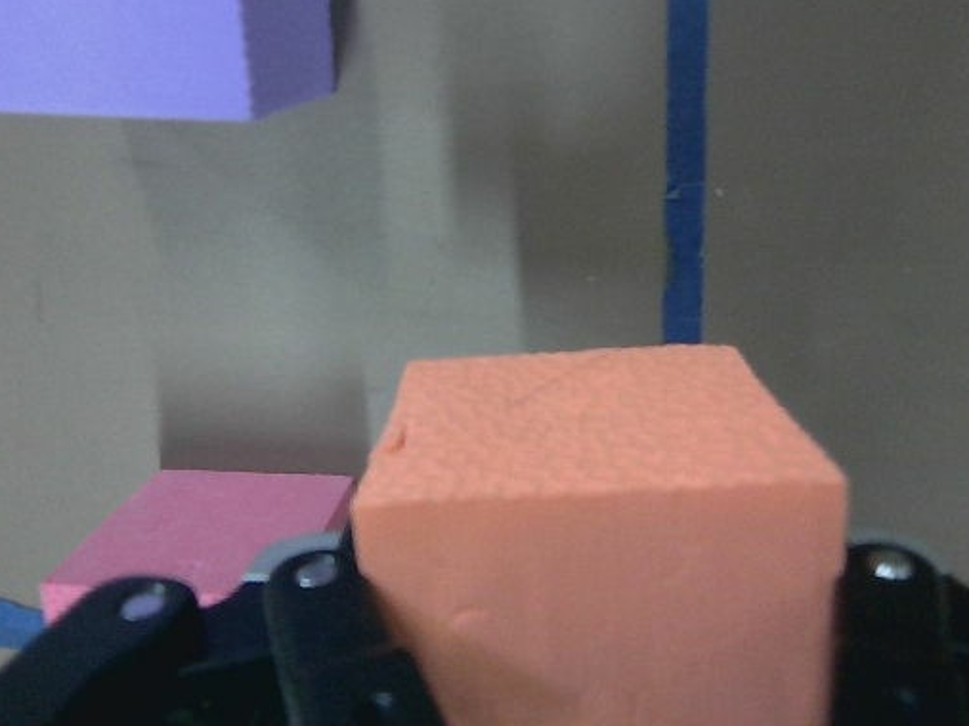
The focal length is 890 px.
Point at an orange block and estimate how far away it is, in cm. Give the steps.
Position in the image: (602, 533)
Edge pixels: (356, 535), (843, 535)
Apparent size = 843 - 356 = 487 px
Real size: about 5.9 cm
Depth = focal length * real size / apparent size = 890 * 5.9 / 487 = 10.8 cm
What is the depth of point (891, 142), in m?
0.22
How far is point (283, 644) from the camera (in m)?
0.10
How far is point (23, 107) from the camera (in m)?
0.17
